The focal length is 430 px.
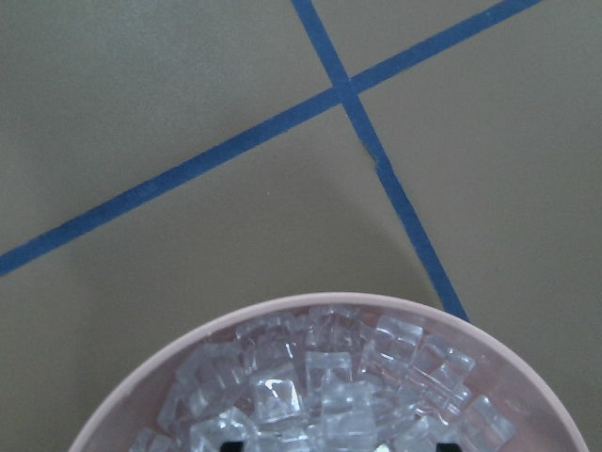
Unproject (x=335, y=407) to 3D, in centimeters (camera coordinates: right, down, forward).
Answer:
(1.5, 8.0, 19.1)

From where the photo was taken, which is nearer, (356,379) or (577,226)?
(356,379)

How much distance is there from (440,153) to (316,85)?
0.262ft

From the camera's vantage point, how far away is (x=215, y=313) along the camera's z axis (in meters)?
0.239

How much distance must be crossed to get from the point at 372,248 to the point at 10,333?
0.200 metres

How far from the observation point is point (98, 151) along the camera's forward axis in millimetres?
233

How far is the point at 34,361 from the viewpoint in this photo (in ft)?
0.763

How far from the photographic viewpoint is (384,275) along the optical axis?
0.246m

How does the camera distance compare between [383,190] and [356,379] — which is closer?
[356,379]

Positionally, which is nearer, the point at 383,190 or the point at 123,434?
the point at 123,434

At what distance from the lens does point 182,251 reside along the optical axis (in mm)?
237

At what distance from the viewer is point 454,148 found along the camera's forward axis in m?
0.248

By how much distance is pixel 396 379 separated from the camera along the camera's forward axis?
0.195 m

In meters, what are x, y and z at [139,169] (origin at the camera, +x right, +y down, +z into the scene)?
(-0.088, -0.029, 0.234)

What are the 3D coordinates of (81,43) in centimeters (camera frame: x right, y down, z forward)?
(-11.7, -9.6, 23.1)

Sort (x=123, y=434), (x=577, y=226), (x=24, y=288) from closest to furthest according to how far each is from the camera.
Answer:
(x=123, y=434) → (x=24, y=288) → (x=577, y=226)

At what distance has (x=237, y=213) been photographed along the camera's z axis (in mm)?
239

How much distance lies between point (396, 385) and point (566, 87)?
19.7 cm

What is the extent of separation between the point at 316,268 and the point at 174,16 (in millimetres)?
157

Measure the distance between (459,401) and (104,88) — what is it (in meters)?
0.236

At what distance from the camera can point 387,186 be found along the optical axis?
0.245 m

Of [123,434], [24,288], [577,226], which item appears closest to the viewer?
[123,434]

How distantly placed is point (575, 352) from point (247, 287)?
19.6 cm
